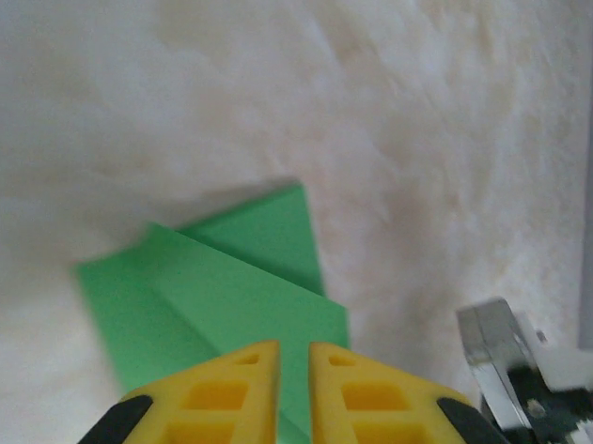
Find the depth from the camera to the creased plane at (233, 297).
148 millimetres
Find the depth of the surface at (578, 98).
464 millimetres
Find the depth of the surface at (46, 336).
109 millimetres
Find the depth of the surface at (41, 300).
107 millimetres
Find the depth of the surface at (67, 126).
109 millimetres
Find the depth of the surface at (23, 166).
103 millimetres
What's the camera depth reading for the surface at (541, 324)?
428 millimetres
